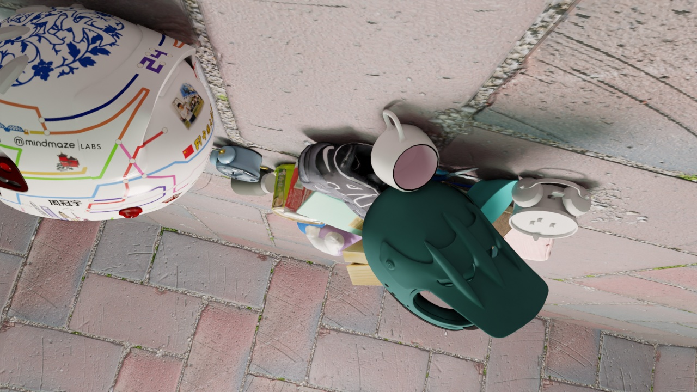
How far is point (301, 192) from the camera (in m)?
0.959
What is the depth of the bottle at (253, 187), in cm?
113.5
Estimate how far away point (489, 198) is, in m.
0.818
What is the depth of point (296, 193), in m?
1.020
